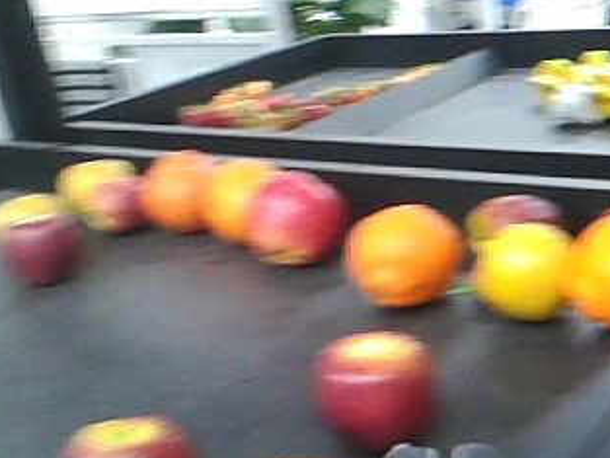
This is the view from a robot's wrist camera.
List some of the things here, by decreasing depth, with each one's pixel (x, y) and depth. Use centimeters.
- red apple: [114, 205]; 116.7 cm
- orange fruit: [172, 190]; 113.0 cm
- orange fruit: [230, 186]; 107.0 cm
- red apple: [295, 217]; 98.3 cm
- red apple: [486, 219]; 90.9 cm
- orange fruit: [398, 256]; 84.8 cm
- yellow fruit: [519, 273]; 79.3 cm
- red apple: [379, 388]; 62.6 cm

